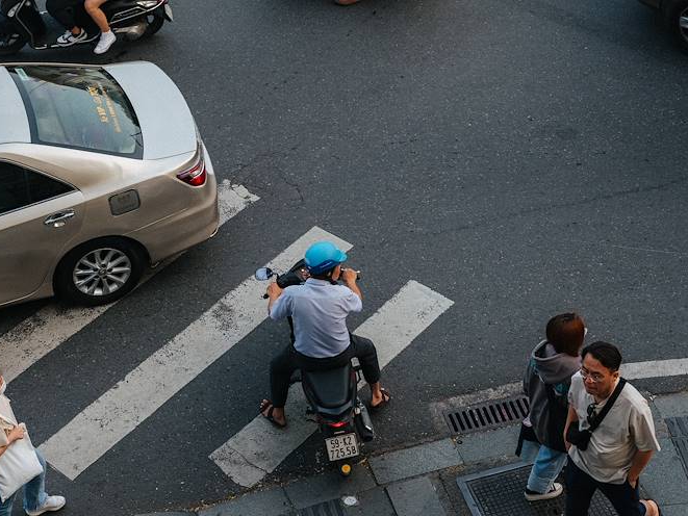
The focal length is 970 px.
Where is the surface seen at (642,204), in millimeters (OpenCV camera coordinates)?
(2728, -489, 8829)

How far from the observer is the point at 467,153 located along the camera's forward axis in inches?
372

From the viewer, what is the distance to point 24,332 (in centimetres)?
778

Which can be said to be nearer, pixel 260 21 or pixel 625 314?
pixel 625 314

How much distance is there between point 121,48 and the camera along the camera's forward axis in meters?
11.3

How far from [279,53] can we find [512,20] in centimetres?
279

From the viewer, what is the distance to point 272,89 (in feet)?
34.2

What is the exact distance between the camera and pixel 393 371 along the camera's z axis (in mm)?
7404

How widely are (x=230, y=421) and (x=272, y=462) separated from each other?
50 cm

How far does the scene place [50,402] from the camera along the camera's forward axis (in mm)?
7223

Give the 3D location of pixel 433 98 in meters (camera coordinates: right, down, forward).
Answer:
(0.95, -1.69, 10.21)

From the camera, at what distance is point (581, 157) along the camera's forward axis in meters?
9.38

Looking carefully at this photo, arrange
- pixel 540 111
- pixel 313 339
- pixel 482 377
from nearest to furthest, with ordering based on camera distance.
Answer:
1. pixel 313 339
2. pixel 482 377
3. pixel 540 111

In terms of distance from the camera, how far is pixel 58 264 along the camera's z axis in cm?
758

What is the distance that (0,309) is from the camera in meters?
7.89

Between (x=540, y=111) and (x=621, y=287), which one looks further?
(x=540, y=111)

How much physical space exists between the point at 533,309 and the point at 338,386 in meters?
2.25

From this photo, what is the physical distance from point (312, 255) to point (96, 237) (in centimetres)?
232

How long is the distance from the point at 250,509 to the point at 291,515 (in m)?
0.28

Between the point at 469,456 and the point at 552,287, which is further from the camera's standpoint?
the point at 552,287

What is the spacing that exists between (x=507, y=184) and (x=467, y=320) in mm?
1834

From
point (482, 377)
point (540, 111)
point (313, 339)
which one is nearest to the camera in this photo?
point (313, 339)

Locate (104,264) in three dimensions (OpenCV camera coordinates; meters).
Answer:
(-1.93, 0.05, 7.77)
